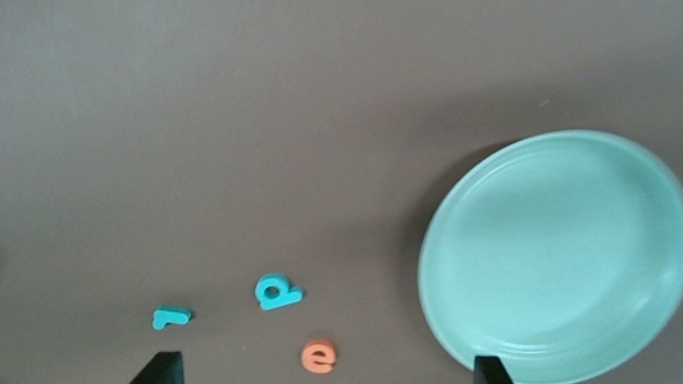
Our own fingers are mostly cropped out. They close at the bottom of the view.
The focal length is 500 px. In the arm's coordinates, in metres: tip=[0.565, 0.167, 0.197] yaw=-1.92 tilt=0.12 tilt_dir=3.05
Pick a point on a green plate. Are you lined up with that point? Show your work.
Green plate: at (556, 256)
Going straight down, the gripper lands at: (339, 203)
Error right in the image ≈ 0.164 m
Error up in the image ≈ -0.045 m
Image right, in the arm's axes = (cos(yaw), sin(yaw)) = (cos(-1.92), sin(-1.92)) = (-0.342, -0.940)
Image up, in the arm's axes = (-sin(yaw), cos(yaw)) = (0.940, -0.342)
Move = error right × image right + error up × image up = 0.164 × (-0.342, -0.940) + (-0.045) × (0.940, -0.342) = (-0.098, -0.139) m
Goal = tip + move = (0.565, 0.167) + (-0.098, -0.139) = (0.467, 0.028) m
Length of the move = √((-0.098)² + (-0.139)²) = 0.170 m
Lined up (within 0.02 m)? 0.170 ≥ 0.02, so no
